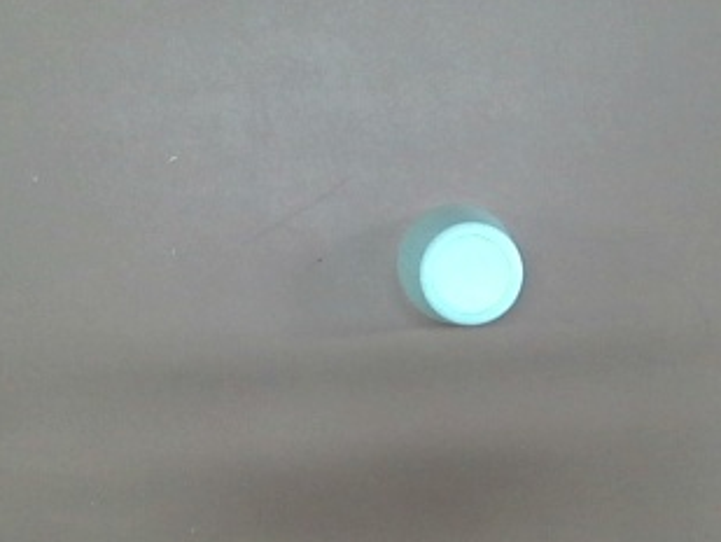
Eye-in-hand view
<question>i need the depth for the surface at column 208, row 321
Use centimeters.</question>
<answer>57.6 centimeters</answer>
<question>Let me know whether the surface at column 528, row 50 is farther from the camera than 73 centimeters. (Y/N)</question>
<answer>N</answer>
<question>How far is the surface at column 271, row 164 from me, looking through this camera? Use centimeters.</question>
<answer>57.0 centimeters</answer>
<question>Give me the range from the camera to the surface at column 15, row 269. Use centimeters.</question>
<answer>57.4 centimeters</answer>
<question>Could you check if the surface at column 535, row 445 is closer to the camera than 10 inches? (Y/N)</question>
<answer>N</answer>
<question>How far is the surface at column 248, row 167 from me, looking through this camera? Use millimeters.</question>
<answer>570 millimeters</answer>
